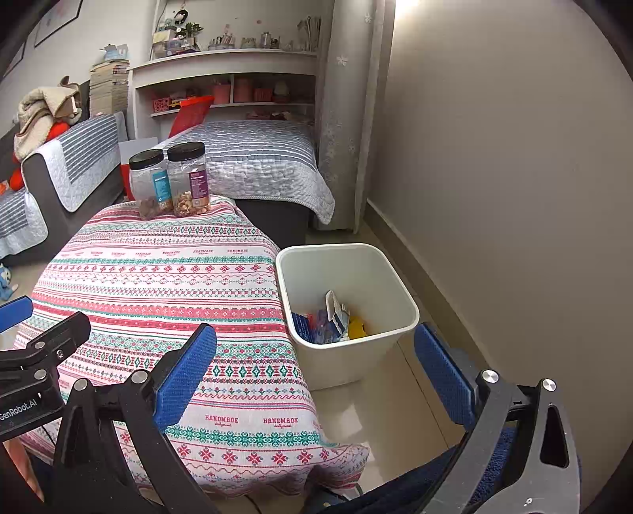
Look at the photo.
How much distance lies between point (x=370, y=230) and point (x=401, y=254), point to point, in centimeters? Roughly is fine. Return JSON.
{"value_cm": 23}

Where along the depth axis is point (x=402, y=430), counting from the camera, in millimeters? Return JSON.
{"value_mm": 439}

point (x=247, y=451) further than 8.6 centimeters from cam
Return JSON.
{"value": true}

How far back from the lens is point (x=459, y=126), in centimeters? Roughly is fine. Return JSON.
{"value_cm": 52}

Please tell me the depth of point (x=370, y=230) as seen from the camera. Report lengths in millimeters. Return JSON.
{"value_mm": 1054}

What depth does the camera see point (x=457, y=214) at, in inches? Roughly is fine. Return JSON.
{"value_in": 23}

